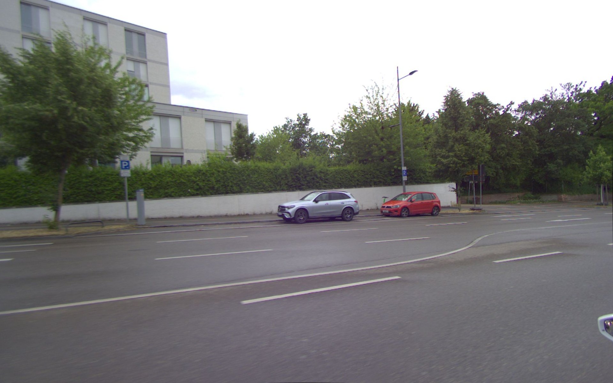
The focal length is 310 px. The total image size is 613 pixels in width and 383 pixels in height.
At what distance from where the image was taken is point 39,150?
1285cm

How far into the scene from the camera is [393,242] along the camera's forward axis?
9.69 meters

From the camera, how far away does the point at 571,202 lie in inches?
1298

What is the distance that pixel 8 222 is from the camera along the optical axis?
15.2 meters

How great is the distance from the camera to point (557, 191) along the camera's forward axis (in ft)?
131

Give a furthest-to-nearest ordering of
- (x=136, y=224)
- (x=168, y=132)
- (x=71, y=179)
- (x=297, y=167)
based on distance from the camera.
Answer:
(x=168, y=132) > (x=297, y=167) > (x=71, y=179) > (x=136, y=224)

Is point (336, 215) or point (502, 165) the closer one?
point (336, 215)

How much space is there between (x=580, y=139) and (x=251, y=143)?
42904 mm

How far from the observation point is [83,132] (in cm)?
1291

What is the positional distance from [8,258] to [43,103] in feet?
21.5

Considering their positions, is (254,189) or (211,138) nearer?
(254,189)

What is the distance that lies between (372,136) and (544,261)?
22.5m

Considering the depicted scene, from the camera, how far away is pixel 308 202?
16562 millimetres

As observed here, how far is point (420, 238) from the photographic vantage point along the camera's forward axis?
413 inches

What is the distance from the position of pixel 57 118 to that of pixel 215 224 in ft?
23.2

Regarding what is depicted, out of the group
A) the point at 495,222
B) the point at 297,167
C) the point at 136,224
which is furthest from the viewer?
the point at 297,167

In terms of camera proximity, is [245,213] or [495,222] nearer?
[495,222]

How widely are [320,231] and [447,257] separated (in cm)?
546

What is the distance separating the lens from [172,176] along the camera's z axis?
19.8 metres

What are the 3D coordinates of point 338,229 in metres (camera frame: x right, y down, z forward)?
(1.23, 1.40, 13.01)

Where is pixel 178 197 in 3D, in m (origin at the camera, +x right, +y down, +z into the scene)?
(-8.19, 0.20, 19.76)

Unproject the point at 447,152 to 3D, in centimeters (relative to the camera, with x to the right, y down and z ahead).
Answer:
(1011, -292, 2291)

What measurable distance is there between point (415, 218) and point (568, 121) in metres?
38.3
